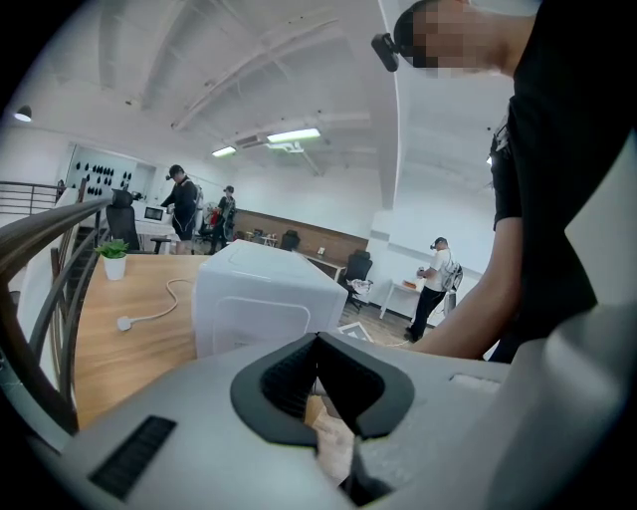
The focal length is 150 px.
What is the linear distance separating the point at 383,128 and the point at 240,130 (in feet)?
14.010

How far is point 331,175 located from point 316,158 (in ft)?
2.204

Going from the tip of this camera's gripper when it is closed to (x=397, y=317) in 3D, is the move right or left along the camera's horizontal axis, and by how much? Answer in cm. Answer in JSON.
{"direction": "right", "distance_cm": 175.6}

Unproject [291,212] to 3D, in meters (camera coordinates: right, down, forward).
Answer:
(-0.755, -1.264, 4.210)

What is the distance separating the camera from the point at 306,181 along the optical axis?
13.197 ft

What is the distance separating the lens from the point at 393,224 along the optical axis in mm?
3077

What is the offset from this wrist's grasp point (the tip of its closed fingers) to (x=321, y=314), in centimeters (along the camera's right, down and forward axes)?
(0.2, 7.1, 20.2)

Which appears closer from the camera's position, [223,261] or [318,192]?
[223,261]

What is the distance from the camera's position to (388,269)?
10.373 feet

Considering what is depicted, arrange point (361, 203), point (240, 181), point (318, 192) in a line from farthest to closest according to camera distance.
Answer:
point (240, 181) > point (318, 192) > point (361, 203)

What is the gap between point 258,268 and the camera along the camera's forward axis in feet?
0.985

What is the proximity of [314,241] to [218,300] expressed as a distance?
3819 millimetres

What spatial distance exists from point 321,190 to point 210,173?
4.396m

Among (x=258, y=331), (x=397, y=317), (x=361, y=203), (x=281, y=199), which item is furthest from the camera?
(x=281, y=199)

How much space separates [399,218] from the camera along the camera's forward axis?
301.9cm

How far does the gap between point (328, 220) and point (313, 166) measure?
56.02 inches

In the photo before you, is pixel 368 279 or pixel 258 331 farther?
pixel 368 279

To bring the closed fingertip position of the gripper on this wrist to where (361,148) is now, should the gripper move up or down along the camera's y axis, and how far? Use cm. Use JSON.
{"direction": "up", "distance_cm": 236.6}

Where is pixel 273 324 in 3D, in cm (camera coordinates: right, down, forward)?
(-8.7, 13.3, 27.6)

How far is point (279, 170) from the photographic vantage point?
438.0 centimetres

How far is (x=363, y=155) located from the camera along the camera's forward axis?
297.3 centimetres

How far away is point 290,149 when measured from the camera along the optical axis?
2.796 meters

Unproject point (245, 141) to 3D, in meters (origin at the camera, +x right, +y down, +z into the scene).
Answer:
(-1.684, -2.685, 2.831)

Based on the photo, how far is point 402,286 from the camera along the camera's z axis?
270.3 cm

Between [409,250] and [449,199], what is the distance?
4.781 ft

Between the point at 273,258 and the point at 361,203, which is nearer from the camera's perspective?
the point at 273,258

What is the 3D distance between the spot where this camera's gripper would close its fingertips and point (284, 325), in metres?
0.208
